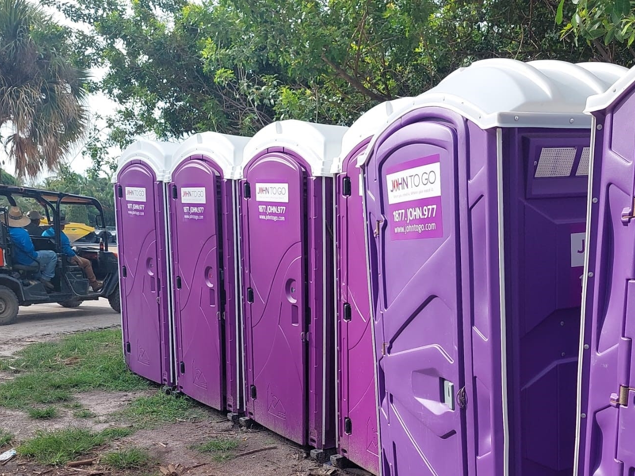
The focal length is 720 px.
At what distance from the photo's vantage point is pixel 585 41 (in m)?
6.21

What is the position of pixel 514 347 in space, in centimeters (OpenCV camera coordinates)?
(77, 43, 278)

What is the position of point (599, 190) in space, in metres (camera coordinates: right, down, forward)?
(0.95, -0.16, 2.35)

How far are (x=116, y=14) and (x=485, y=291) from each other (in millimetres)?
10385

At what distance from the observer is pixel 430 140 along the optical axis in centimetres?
312

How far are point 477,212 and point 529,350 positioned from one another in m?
0.59

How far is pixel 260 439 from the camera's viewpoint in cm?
565

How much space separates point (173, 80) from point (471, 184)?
9566mm

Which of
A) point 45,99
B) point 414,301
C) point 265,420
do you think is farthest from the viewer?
point 45,99

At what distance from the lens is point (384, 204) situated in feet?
11.7

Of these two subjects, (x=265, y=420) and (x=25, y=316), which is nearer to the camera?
(x=265, y=420)

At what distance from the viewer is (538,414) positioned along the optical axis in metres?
2.83

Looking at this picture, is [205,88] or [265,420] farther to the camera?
[205,88]

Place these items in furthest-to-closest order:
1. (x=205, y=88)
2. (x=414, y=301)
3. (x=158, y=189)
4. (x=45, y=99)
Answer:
(x=45, y=99) → (x=205, y=88) → (x=158, y=189) → (x=414, y=301)

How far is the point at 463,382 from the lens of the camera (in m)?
2.99

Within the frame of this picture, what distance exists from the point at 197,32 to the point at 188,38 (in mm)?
174

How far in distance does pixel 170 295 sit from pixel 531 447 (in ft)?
14.9

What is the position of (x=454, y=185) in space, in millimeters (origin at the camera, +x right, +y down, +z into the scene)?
(570, -219, 2946)

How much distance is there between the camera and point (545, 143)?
9.06 ft

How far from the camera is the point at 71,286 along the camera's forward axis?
39.2ft

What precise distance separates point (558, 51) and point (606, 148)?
191 inches

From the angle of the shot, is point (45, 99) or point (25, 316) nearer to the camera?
point (25, 316)

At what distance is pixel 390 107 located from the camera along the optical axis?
415 centimetres
